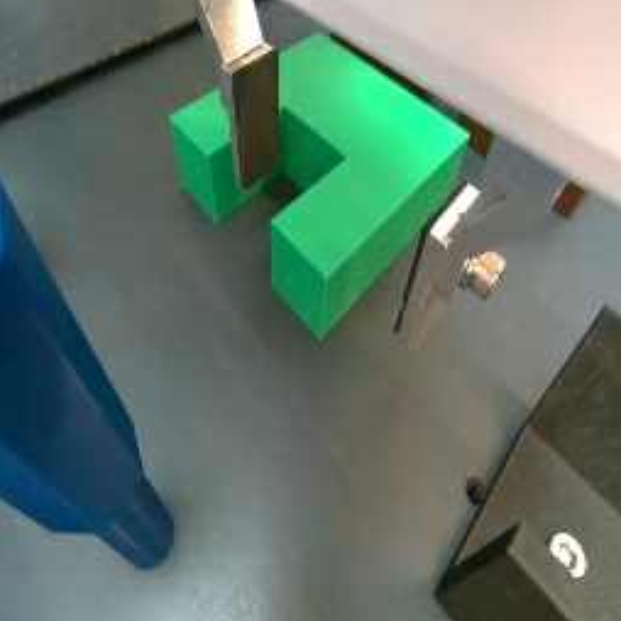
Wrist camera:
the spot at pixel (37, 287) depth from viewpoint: 4.9 cm
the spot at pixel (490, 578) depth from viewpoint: 8.8 cm
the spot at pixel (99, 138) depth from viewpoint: 21.1 cm
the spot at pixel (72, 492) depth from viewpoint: 6.5 cm
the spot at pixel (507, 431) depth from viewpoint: 14.5 cm
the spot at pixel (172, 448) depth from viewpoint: 13.3 cm
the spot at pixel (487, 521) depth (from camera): 12.2 cm
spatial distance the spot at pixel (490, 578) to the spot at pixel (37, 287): 9.9 cm
